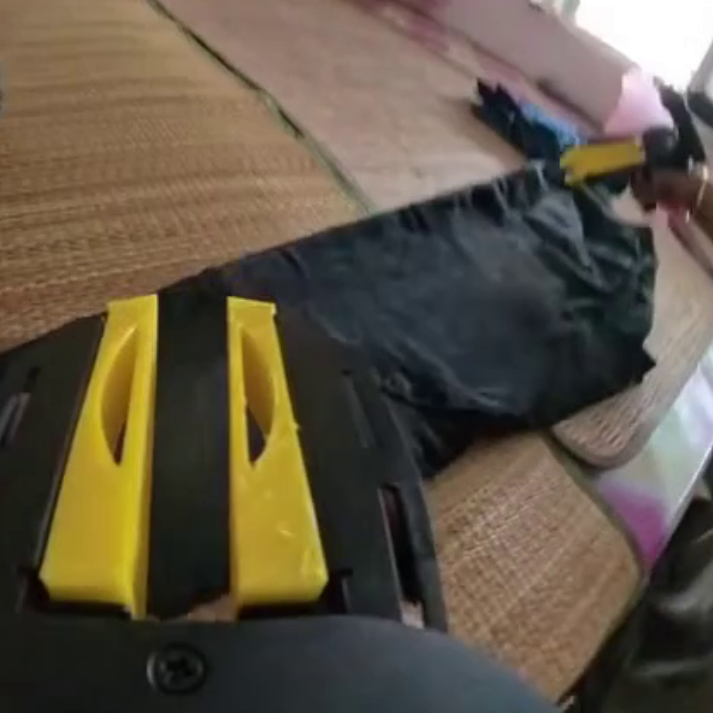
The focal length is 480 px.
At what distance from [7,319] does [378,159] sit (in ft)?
2.02

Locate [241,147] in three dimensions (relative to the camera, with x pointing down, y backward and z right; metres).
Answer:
(-0.279, -0.600, -0.143)

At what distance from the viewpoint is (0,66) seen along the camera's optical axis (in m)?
0.50

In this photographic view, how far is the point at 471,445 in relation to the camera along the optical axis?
461 mm

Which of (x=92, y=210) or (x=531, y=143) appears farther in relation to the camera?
(x=531, y=143)

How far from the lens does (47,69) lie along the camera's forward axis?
1.772 ft

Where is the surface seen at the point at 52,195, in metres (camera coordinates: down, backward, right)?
(-0.162, -0.403, -0.299)

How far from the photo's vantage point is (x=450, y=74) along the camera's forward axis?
1426mm

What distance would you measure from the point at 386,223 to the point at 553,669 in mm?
495

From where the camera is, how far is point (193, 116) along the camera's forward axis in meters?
0.61

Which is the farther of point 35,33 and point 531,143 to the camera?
point 531,143

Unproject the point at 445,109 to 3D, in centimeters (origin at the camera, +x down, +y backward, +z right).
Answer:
(-58.5, -111.6, 24.7)

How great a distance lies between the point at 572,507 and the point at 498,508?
0.329 ft

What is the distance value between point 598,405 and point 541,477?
0.615ft

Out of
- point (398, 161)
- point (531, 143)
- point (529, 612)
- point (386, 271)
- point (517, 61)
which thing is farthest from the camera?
point (517, 61)

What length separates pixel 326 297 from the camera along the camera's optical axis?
47.5 cm

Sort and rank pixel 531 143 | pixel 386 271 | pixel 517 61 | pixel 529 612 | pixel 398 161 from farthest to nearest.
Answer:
pixel 517 61
pixel 531 143
pixel 398 161
pixel 386 271
pixel 529 612

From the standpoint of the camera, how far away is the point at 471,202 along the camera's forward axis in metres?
0.74

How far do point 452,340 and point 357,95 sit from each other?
0.66 meters

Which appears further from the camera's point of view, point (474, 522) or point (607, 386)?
point (607, 386)

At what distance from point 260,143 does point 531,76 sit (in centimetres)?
204.2

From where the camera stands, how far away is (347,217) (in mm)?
599

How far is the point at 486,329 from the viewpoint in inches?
22.02
